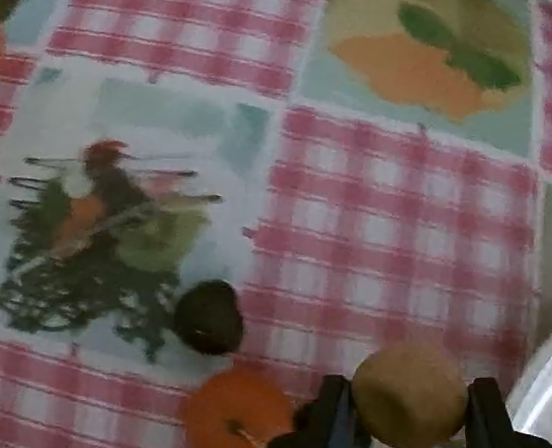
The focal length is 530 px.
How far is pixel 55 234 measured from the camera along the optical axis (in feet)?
0.664

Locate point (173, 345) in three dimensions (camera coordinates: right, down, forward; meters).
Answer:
(-0.040, 0.044, 0.193)

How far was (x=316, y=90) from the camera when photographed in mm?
228

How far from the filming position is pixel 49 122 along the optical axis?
21.6 centimetres

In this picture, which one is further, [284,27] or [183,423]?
[284,27]

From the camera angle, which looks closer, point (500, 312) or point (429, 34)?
point (500, 312)

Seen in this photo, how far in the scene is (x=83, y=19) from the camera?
23.1 cm

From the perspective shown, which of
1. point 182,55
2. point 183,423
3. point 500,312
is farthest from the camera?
point 182,55

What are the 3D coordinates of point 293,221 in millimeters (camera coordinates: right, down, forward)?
(7, -1, 210)

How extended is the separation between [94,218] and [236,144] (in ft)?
0.216

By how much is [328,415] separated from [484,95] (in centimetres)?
19.1

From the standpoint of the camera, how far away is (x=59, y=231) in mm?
203

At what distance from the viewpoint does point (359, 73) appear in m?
0.233

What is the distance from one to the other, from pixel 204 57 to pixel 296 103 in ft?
0.157

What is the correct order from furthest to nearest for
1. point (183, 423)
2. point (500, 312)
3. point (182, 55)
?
point (182, 55)
point (500, 312)
point (183, 423)

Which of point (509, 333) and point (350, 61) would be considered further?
point (350, 61)

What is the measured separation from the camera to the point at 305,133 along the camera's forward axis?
22.2 cm

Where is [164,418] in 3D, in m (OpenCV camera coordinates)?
(-0.044, 0.070, 0.185)

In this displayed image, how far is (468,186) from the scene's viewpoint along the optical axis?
221mm

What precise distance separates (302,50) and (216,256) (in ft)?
0.333

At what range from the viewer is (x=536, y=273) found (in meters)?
0.212

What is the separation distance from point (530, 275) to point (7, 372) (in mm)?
224

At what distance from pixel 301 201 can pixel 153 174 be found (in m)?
0.062
